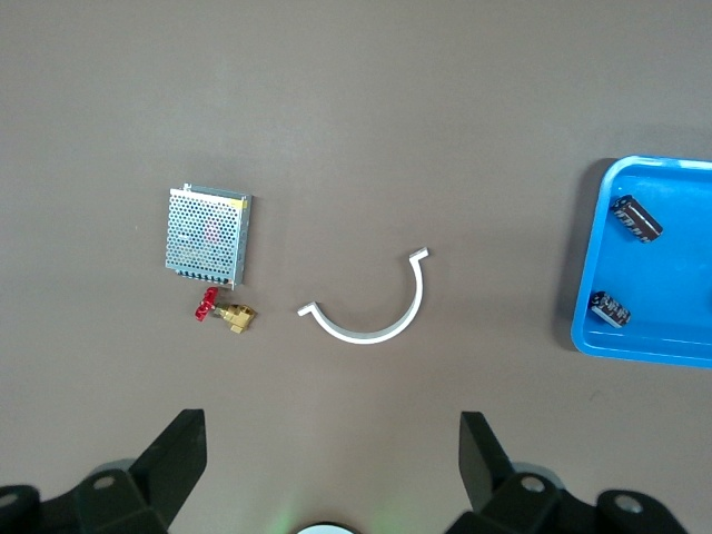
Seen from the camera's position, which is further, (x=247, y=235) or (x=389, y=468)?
(x=389, y=468)

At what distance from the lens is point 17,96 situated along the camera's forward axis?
0.59m

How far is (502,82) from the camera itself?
0.54 metres

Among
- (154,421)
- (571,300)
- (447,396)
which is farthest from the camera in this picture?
(154,421)

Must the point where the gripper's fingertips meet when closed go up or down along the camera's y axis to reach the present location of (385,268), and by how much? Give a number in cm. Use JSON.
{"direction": "up", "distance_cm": 6.7}

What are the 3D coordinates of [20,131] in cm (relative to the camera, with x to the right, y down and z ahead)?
(-47.8, -19.7, 60.3)

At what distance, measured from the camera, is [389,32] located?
540 mm

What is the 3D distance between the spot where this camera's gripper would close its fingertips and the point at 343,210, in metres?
0.45

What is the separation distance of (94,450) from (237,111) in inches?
23.46

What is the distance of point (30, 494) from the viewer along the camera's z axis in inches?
4.33

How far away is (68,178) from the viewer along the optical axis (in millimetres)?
612

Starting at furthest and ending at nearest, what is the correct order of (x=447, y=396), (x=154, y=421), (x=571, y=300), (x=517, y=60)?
(x=154, y=421) → (x=447, y=396) → (x=571, y=300) → (x=517, y=60)

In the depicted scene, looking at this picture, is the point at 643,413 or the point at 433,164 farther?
the point at 643,413

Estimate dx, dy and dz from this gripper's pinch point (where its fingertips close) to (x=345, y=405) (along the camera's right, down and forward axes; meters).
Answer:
(-0.011, 0.141, 0.492)

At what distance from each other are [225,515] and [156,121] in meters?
0.63

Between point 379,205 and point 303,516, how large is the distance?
52.2cm

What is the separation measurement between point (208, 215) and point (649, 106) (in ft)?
1.90

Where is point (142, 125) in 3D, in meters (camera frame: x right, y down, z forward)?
(-0.297, -0.201, 0.588)

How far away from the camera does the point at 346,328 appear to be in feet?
2.06

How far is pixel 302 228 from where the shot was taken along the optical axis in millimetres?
602

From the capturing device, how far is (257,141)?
0.58m

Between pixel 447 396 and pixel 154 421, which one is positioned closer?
pixel 447 396

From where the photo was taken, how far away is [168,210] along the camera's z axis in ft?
2.00

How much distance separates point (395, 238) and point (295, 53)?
27.3 centimetres

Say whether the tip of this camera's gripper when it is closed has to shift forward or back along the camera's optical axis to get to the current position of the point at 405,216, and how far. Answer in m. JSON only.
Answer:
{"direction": "forward", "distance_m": 0.424}

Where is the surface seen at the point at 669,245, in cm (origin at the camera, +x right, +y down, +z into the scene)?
(41.2, -3.5, 56.9)

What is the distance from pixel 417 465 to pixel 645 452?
0.34 metres
